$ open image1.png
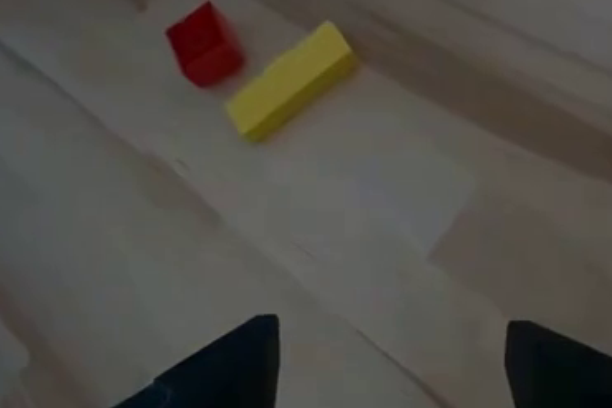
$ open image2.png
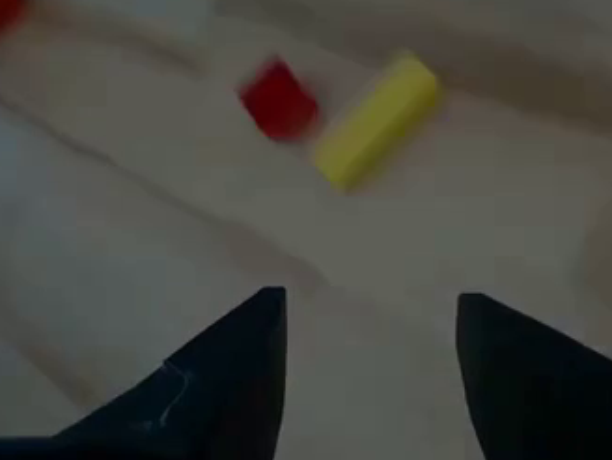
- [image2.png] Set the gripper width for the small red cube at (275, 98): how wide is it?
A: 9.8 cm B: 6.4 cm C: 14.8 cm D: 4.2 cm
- D
